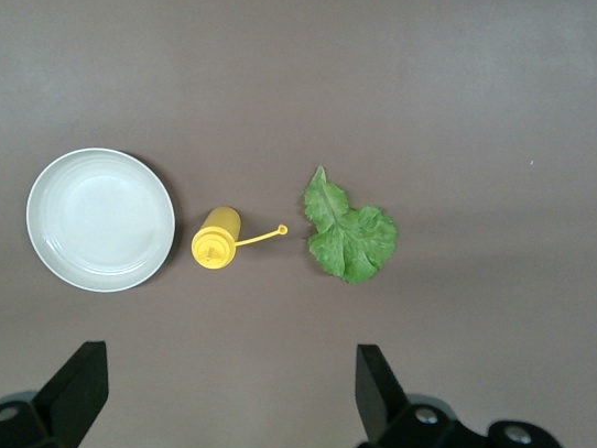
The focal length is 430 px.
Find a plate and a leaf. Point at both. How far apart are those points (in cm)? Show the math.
Plate: pixel (100, 217), depth ≈ 58.9 cm
Leaf: pixel (353, 242), depth ≈ 58.9 cm
Gap across the image ≈ 35.0 cm
Depth gap = 58.9 − 58.9 = 0.0 cm
Straight-line distance = √(gap across the image² + depth gap²) = √(35.0² + 0.0²) = 35.0 cm
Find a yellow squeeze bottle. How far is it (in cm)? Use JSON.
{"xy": [215, 242], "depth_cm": 44.9}
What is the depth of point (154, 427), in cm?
64.9
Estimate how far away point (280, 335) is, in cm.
62.7
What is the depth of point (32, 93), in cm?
56.4
